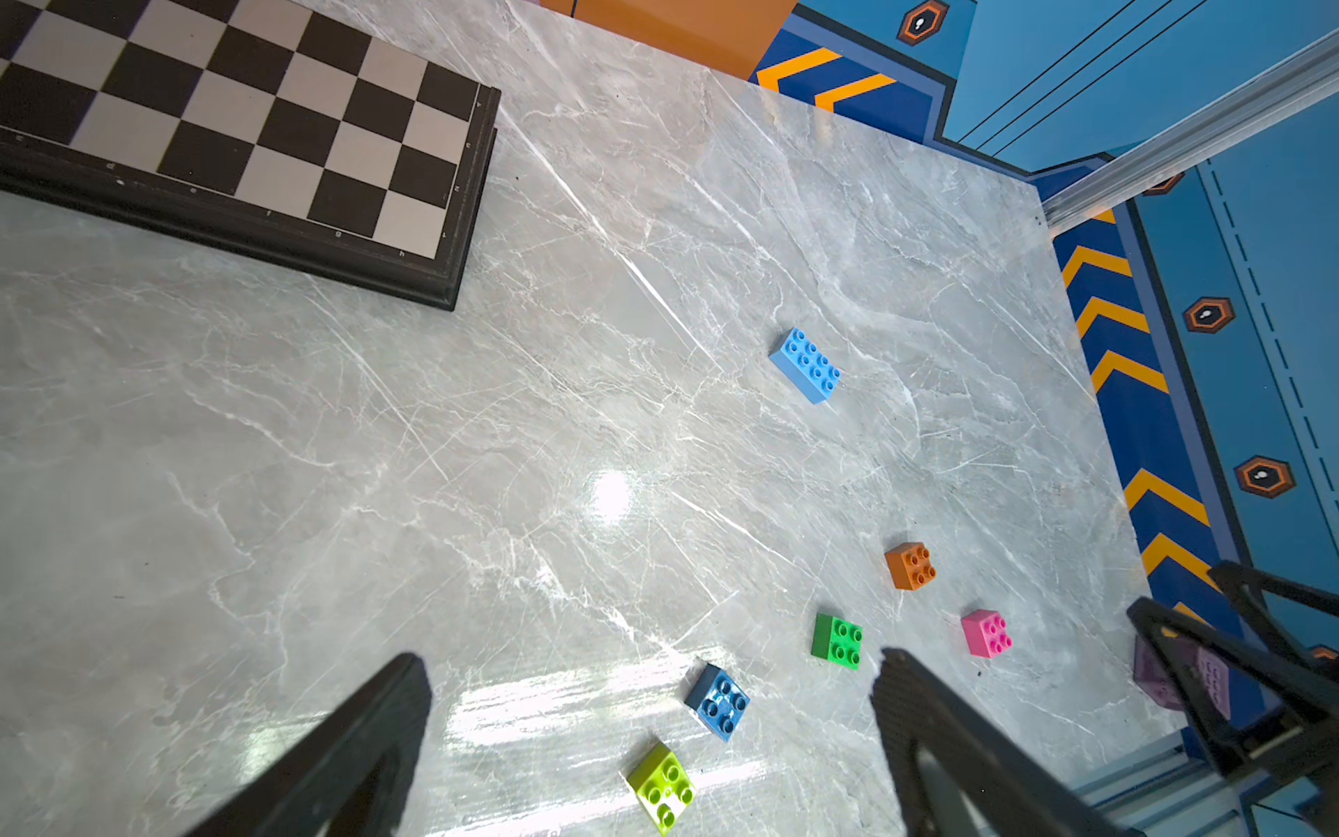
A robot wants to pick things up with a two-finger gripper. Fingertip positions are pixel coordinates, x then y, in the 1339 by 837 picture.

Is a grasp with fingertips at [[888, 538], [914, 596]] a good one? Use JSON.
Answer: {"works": true}

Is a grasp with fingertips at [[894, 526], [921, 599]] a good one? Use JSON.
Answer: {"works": true}

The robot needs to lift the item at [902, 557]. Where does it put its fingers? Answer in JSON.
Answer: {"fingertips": [[889, 523], [916, 610]]}

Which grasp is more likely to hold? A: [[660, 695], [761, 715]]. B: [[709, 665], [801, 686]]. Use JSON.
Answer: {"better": "A", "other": "finger_hits_object"}

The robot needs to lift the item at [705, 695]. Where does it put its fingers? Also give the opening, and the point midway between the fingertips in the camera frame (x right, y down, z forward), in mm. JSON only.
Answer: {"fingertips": [[706, 747], [727, 656]], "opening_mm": 57, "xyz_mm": [46, 197, 342]}

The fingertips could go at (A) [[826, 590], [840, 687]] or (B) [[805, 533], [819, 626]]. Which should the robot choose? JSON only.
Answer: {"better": "A", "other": "finger_hits_object"}

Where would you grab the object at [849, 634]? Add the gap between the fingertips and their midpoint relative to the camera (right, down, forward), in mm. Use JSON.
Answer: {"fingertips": [[799, 619], [862, 658]], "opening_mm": 71, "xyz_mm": [148, 178, 392]}

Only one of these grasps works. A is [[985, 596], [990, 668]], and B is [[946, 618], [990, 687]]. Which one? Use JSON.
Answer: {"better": "A", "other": "slips"}

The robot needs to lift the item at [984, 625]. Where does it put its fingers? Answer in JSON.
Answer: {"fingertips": [[957, 599], [1000, 665]]}

